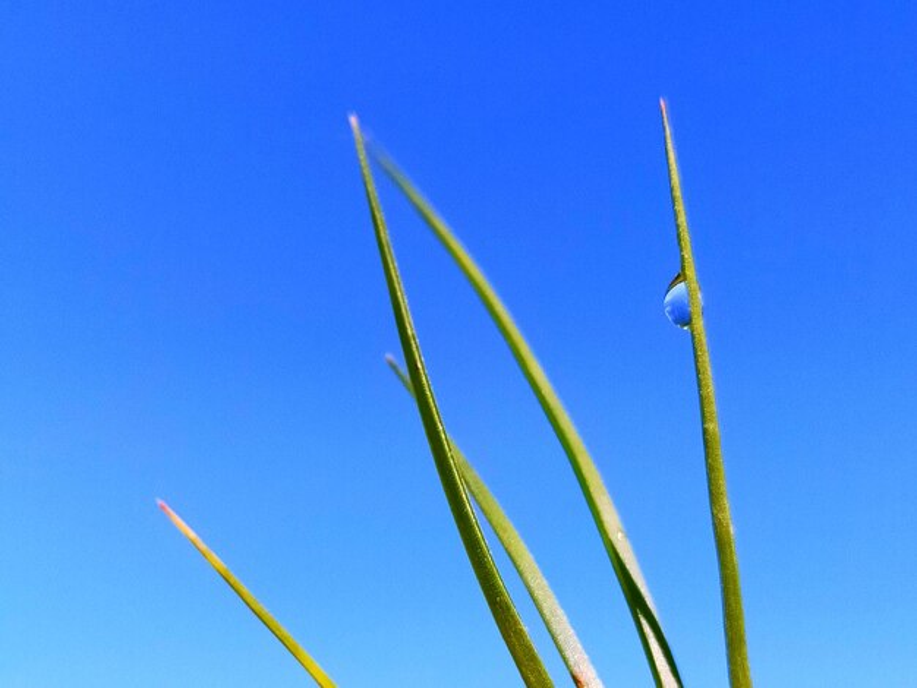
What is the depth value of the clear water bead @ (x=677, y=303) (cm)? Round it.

around 7 cm

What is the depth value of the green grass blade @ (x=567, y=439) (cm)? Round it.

around 6 cm

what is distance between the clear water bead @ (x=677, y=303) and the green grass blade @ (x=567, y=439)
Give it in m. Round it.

around 0.01 m

